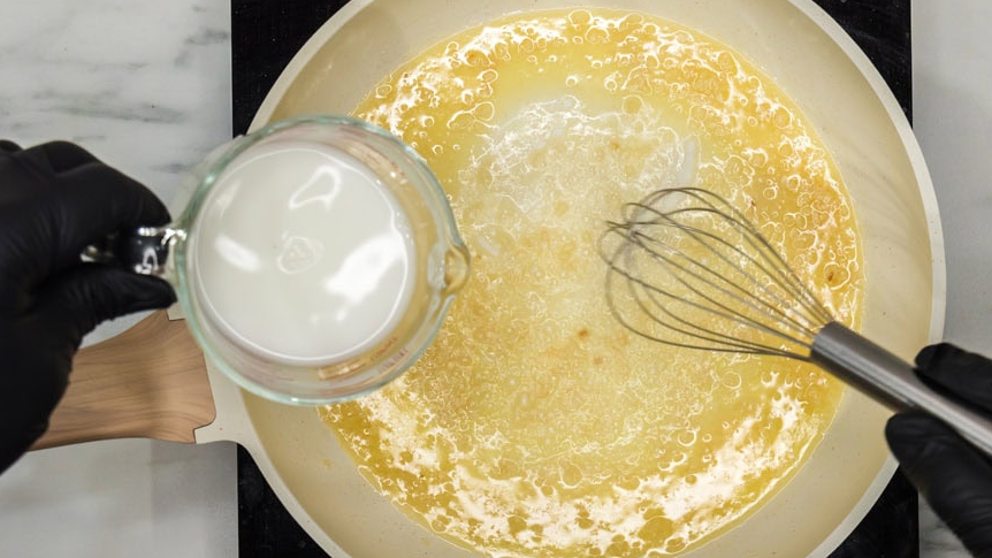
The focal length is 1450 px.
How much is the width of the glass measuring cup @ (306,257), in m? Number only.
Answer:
0.106
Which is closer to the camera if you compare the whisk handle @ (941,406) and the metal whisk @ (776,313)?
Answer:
whisk handle
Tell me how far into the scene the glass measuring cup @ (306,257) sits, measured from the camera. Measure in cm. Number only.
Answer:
53.3
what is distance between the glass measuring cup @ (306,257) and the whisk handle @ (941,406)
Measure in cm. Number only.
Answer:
23.4
